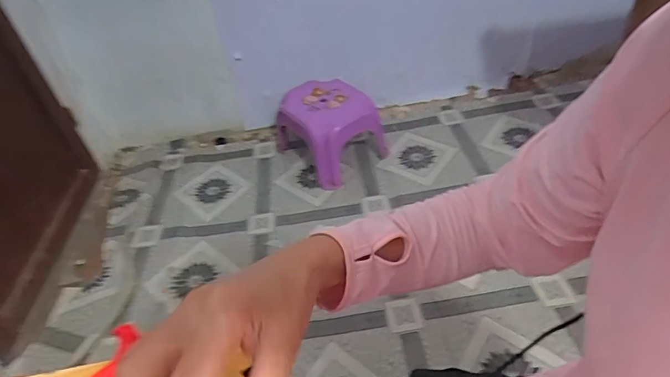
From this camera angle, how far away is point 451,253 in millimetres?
367

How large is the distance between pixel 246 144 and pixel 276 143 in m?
0.122

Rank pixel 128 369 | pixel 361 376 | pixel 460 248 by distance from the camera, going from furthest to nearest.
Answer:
pixel 361 376
pixel 460 248
pixel 128 369

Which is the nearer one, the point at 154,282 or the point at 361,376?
the point at 361,376

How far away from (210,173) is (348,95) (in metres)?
0.610

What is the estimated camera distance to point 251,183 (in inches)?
60.66

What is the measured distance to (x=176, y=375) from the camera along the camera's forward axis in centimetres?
20.0

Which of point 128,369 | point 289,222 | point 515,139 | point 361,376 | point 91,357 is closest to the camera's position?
point 128,369

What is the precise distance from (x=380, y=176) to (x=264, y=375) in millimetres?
1301

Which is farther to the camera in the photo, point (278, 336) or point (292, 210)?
point (292, 210)

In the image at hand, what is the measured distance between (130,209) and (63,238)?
0.717 feet

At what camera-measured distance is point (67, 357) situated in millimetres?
1055

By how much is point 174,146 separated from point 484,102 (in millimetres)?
1253

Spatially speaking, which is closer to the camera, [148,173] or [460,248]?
[460,248]

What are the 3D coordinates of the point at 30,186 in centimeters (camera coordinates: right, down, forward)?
(-91.1, -0.6, 127.8)

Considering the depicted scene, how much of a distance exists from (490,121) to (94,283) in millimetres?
1445

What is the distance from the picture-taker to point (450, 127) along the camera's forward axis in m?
1.629

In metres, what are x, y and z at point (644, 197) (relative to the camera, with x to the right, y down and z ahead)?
(0.154, 0.004, 0.212)

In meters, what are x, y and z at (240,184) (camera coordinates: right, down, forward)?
(-0.343, -0.013, 1.539)

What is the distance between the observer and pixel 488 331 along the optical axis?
3.283ft

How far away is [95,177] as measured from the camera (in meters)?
1.637

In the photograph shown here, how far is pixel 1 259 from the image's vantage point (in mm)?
1137

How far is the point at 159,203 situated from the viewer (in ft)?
4.827
